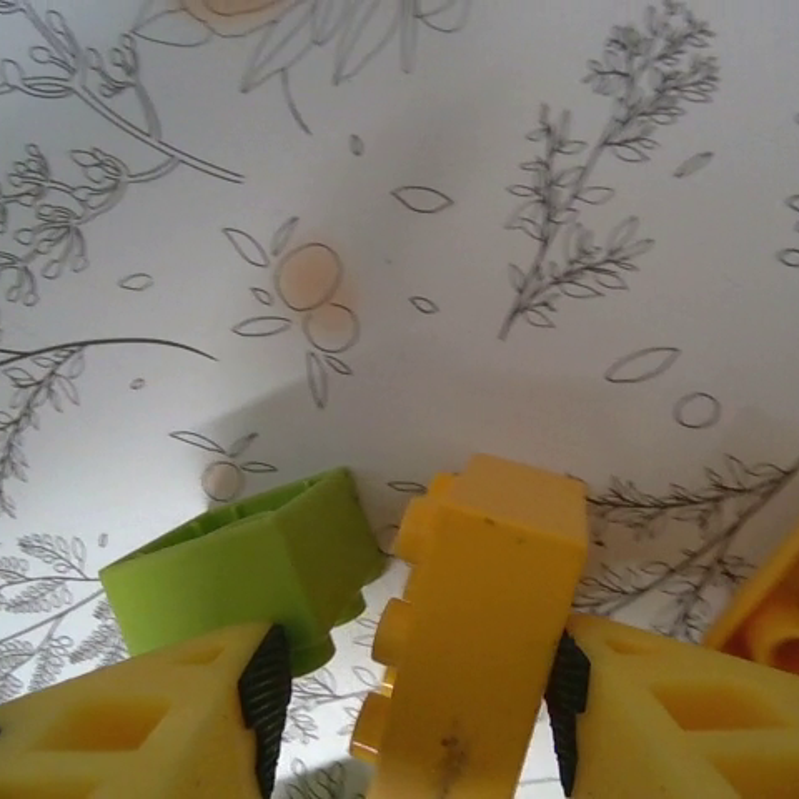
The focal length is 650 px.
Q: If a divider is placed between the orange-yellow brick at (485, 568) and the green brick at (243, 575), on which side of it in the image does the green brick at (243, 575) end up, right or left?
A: left
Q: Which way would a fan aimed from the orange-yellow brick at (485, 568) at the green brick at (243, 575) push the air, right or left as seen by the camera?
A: left
